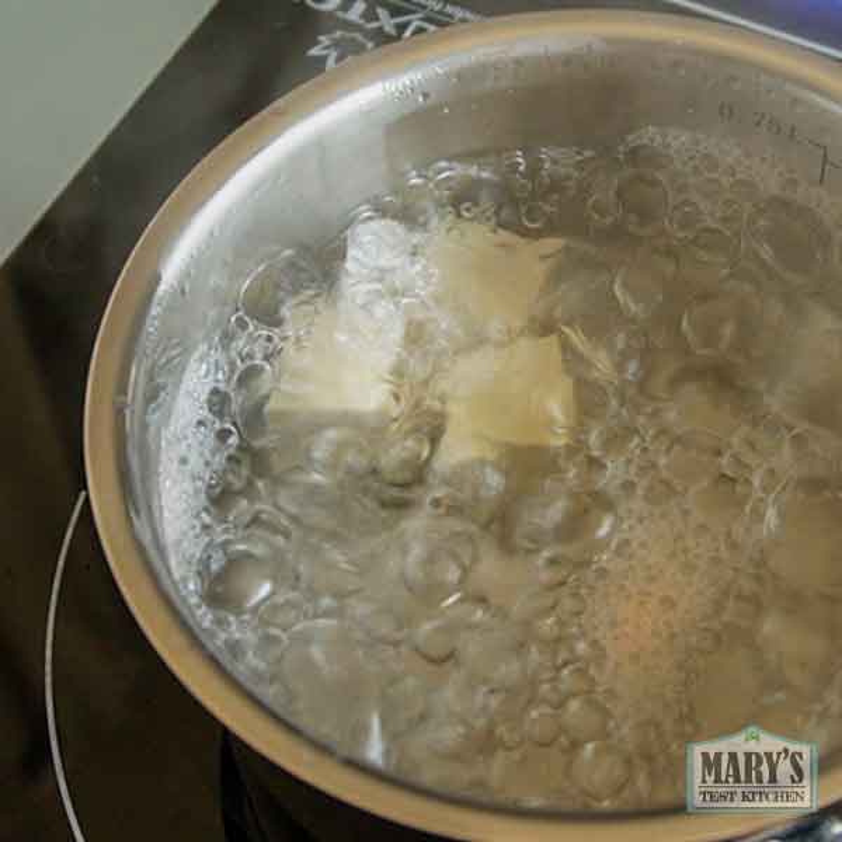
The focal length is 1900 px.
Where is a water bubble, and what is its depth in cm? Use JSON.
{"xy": [563, 522], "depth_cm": 35.6}
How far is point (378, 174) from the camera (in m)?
0.400
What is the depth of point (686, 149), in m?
0.398
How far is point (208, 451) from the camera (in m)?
0.366
